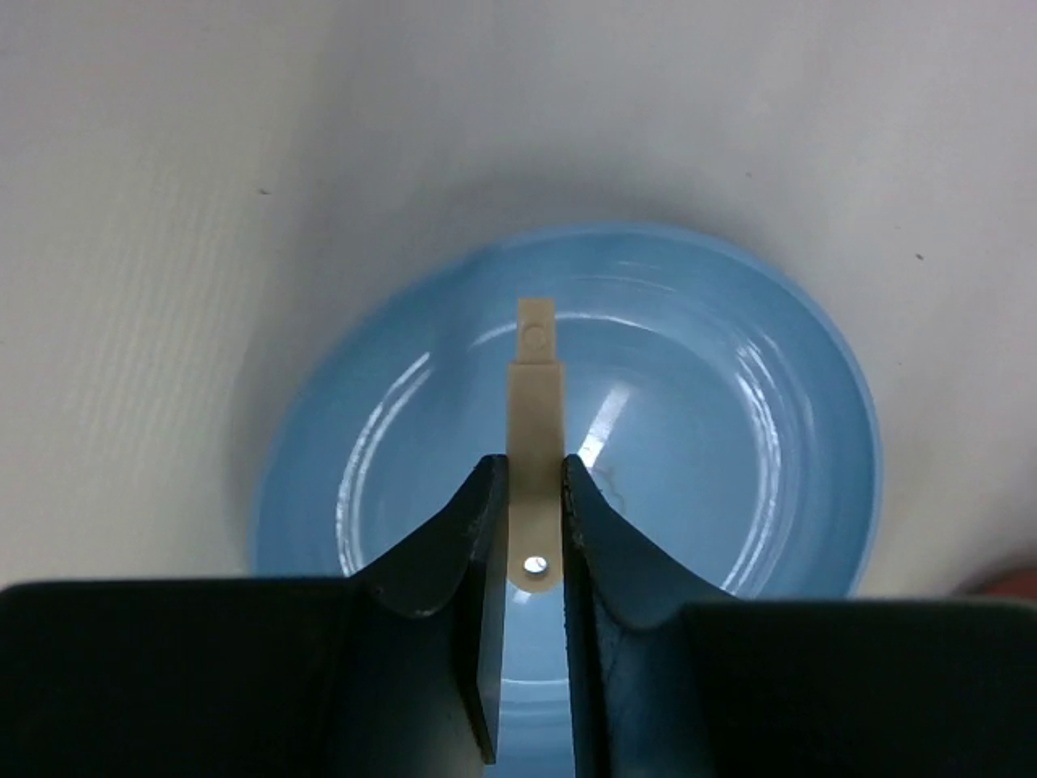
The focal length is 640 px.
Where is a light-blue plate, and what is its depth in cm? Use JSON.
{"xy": [721, 425], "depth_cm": 21.2}
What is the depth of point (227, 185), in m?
0.167
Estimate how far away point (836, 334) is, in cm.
18.7
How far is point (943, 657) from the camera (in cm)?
3.1
